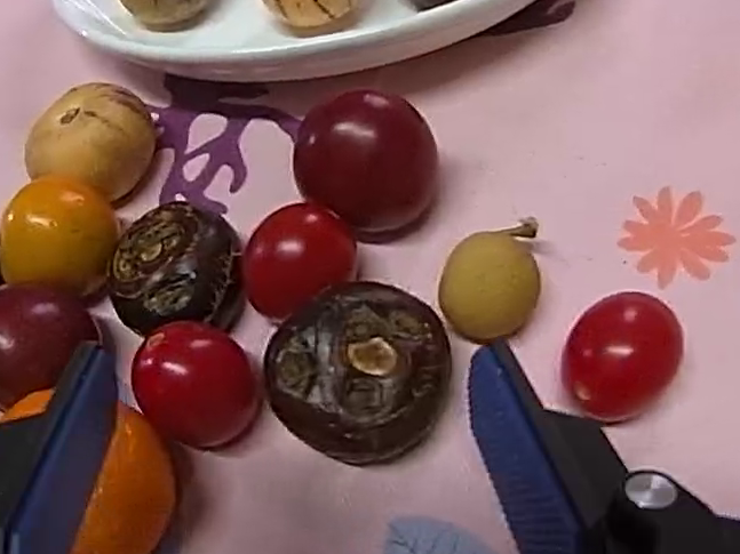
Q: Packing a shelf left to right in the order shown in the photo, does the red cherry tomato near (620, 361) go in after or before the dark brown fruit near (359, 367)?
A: after
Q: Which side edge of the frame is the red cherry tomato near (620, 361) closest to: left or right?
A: right
